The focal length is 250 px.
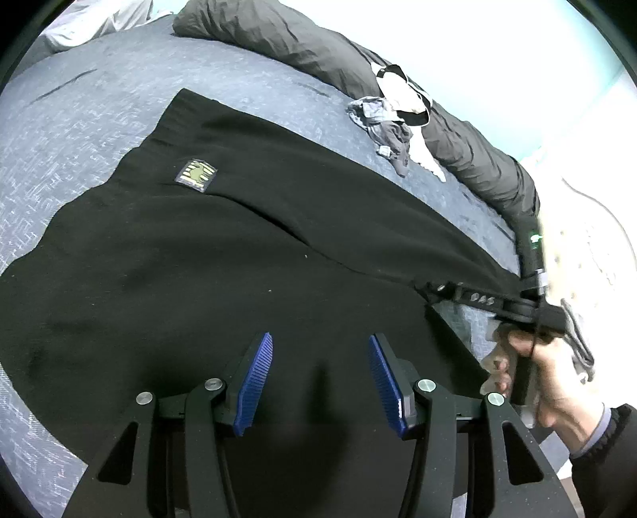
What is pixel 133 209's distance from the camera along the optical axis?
0.130m

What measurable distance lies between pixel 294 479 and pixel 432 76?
4.169ft

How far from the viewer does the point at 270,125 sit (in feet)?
0.860

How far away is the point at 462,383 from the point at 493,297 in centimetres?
13.3

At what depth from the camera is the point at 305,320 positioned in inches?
6.86

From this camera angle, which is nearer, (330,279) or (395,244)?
(330,279)

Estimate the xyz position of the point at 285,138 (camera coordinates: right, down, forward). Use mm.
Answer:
(-43, -166, 273)

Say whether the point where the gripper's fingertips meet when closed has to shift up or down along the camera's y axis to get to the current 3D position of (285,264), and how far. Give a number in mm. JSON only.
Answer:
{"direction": "up", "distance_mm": 40}

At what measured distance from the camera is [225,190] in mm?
179

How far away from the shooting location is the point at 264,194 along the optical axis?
20.1cm

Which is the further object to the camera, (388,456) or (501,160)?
(501,160)

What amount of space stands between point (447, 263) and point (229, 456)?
37.1 cm

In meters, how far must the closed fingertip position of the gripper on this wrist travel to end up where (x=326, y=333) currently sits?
0.049

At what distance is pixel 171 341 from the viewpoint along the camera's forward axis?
0.114m

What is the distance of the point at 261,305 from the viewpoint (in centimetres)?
16.1

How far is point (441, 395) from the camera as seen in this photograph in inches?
2.56

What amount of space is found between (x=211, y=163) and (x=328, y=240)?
130 millimetres

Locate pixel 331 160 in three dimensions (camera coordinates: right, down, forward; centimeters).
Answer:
(1.6, -14.8, 30.4)

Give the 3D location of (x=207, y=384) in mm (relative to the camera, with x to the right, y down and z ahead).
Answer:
(-38, 39, 71)

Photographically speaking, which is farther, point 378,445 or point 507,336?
point 507,336

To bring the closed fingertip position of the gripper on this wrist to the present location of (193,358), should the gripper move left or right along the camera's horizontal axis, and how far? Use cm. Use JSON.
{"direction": "left", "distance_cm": 7.0}

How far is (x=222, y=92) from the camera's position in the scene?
0.309m

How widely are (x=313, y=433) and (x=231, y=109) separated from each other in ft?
1.070

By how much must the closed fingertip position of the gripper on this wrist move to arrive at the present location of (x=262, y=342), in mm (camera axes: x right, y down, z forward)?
(-25, -3, -28)

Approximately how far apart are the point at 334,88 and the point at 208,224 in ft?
2.312

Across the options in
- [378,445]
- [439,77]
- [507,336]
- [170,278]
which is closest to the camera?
[170,278]

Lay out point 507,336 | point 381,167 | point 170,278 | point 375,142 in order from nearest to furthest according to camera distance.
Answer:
1. point 170,278
2. point 507,336
3. point 381,167
4. point 375,142
